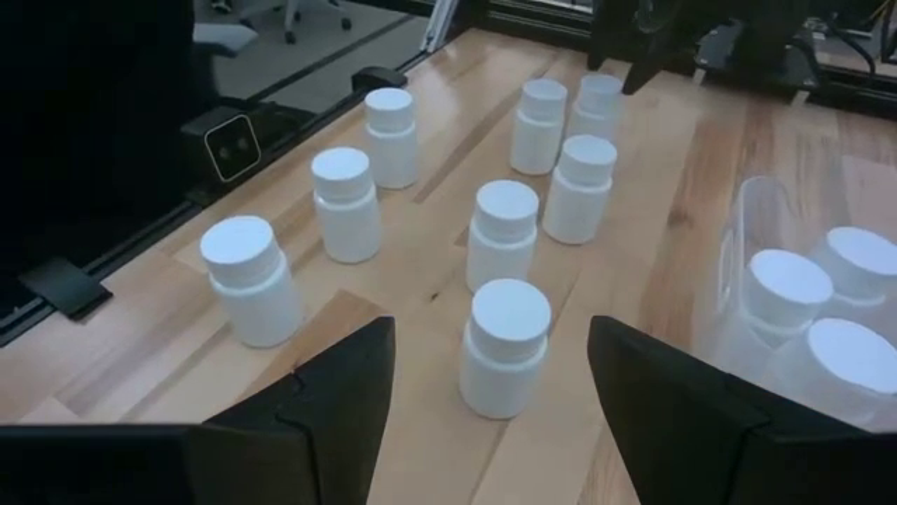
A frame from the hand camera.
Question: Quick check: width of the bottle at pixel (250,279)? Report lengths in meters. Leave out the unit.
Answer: 0.038

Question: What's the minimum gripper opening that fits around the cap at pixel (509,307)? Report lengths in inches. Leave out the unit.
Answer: 1.4

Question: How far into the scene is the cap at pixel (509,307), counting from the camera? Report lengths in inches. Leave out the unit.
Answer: 8.0

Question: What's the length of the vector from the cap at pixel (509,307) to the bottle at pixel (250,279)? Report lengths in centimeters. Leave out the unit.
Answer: 13.0

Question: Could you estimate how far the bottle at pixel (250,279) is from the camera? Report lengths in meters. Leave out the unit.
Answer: 0.229

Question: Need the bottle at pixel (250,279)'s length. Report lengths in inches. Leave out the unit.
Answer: 3.0

